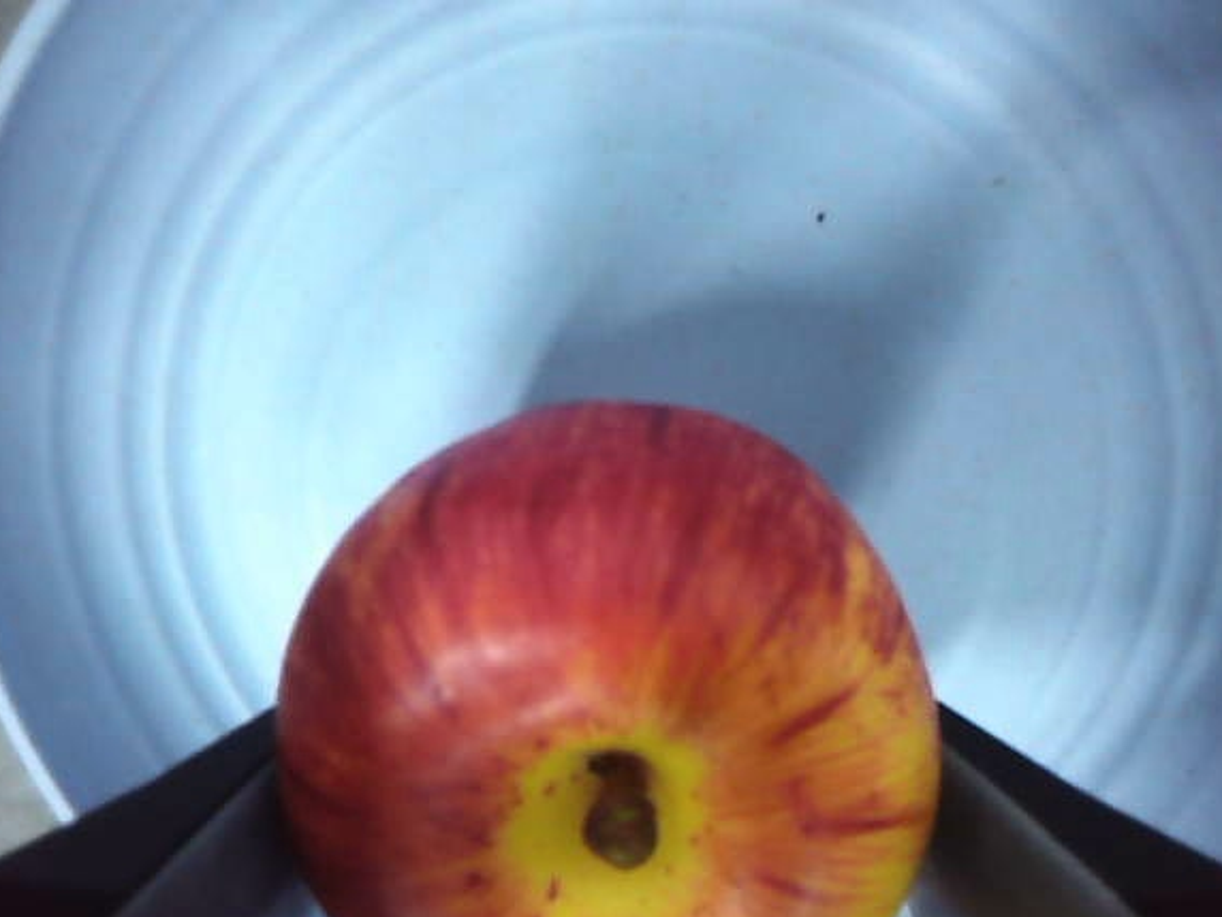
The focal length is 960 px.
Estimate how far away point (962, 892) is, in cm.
10.3
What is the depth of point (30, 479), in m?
0.140
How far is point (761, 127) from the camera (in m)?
0.137
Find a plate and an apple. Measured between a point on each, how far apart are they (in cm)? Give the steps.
Plate: at (270, 246), depth ≈ 14.1 cm
Apple: at (607, 700), depth ≈ 8.2 cm
Difference in the image plane ≈ 7.4 cm
Depth difference = 14.1 − 8.2 = 5.9 cm
Total distance = √(difference in the image plane² + depth difference²) = √(7.4² + 5.9²) = 9.5 cm
